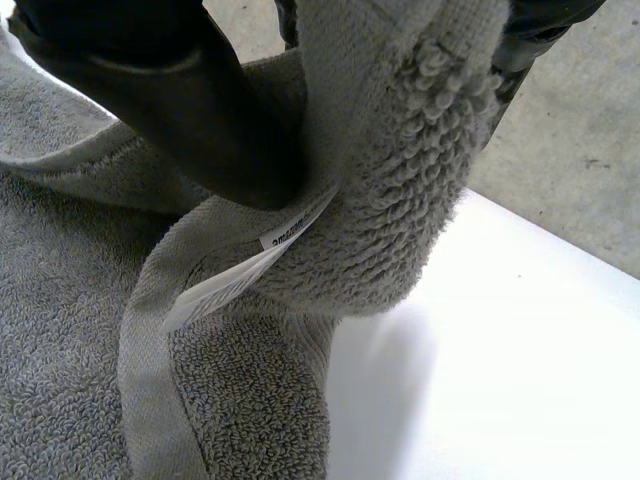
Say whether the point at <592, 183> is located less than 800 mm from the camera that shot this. Yes.
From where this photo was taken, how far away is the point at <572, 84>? From the viewpoint of this photo, the point at <572, 84> is 505 mm away.
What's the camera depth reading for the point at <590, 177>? The range from the camera to the point at <590, 177> is 523 mm.
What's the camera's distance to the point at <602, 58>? The point at <602, 58> lies at roughly 484 mm from the camera.
